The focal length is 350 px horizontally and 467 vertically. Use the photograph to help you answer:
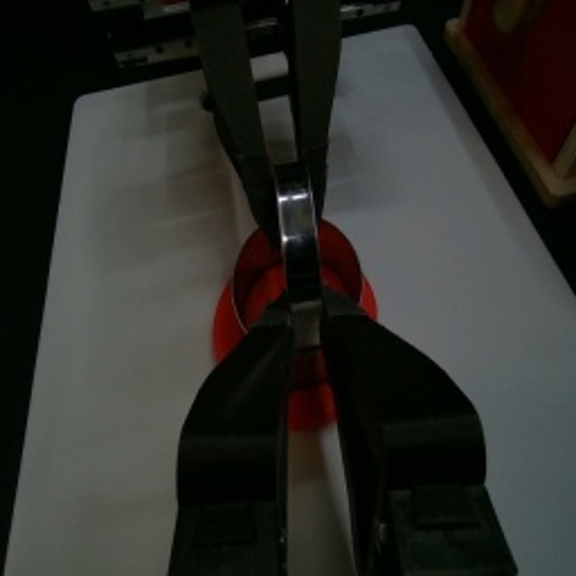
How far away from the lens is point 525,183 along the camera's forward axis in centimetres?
19.4

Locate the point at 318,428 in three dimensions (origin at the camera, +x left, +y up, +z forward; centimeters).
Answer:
(-1.2, -4.3, 14.2)

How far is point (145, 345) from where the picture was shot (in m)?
0.157

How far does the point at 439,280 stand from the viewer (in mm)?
165

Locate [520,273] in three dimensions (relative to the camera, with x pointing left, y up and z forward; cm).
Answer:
(-11.3, 0.5, 16.9)

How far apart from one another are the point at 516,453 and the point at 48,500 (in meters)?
0.179

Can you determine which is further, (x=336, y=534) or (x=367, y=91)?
(x=367, y=91)

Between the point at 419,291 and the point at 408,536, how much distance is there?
110 millimetres

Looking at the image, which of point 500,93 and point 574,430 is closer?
point 574,430

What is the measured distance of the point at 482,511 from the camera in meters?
0.068

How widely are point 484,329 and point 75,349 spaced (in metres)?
0.183

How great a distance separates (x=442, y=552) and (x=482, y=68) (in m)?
0.232

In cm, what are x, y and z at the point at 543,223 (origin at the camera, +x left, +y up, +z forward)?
(-13.4, 2.5, 18.3)

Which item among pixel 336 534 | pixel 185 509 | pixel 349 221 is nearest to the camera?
pixel 185 509

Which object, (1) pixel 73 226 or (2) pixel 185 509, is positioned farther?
(1) pixel 73 226

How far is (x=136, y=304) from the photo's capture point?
0.536 feet

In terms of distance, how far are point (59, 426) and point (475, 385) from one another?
0.566ft

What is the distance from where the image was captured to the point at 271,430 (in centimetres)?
7.4

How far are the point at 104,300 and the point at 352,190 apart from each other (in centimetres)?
13.0

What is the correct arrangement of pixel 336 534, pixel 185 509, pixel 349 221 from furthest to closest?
pixel 349 221, pixel 336 534, pixel 185 509

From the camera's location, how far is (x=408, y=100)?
213 millimetres

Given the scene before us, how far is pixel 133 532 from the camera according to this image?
0.415ft

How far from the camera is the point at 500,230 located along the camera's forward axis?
0.585 feet
